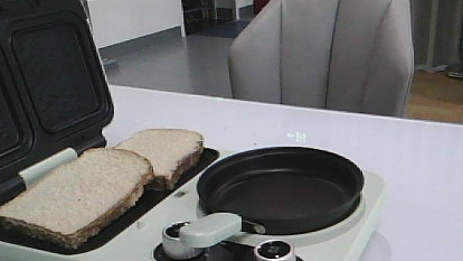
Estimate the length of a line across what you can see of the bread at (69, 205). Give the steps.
Actual size ≈ 13.3 cm
Endpoints: (28, 234), (142, 156)
Apparent size = √((142 - 28)² + (234 - 156)²) = 138 px
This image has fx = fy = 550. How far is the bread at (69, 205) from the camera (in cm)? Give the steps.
Depth = focal length × actual size / apparent size = 550 × 13.3 / 138 = 53.0 cm
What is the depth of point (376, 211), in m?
0.531
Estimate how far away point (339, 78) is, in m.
1.410
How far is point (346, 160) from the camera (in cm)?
57.5
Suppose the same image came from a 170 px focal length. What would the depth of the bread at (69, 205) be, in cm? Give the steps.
Depth = focal length × actual size / apparent size = 170 × 13.3 / 138 = 16.4 cm
